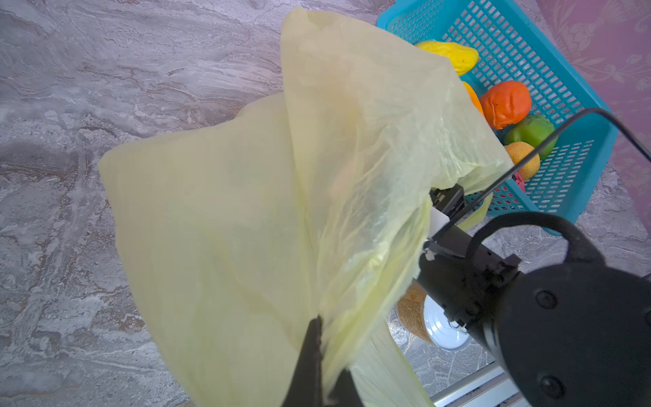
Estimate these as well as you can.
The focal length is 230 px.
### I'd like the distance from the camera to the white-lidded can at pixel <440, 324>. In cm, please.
About 26.6 centimeters from the camera.

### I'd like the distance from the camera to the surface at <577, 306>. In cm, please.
About 8.6 centimeters from the camera.

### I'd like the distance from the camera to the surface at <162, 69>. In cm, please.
About 31.8 centimeters from the camera.

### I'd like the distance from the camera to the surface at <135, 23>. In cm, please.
About 32.3 centimeters from the camera.

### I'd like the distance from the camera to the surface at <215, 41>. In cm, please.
About 34.6 centimeters from the camera.

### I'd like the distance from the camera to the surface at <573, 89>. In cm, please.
About 36.7 centimeters from the camera.

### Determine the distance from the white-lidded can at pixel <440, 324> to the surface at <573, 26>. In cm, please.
They're about 79.1 centimeters apart.

